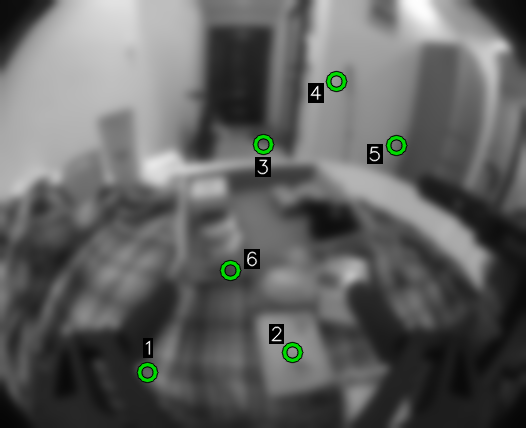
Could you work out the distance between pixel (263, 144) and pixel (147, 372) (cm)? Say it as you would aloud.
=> Three hundred fifteen centimetres
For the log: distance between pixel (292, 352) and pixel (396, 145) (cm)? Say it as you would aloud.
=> One hundred ninety-nine centimetres
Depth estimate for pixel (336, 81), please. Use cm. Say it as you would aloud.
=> One hundred fourteen centimetres
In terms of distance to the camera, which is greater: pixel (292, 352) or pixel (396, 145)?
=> Pixel (396, 145)
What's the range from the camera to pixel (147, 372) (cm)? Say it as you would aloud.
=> Twelve centimetres
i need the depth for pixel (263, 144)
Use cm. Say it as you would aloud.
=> Two hundred ninety-seven centimetres
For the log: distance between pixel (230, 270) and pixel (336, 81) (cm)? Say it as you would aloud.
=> One hundred fifty-three centimetres
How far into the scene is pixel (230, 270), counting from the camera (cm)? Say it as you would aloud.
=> Twenty-one centimetres
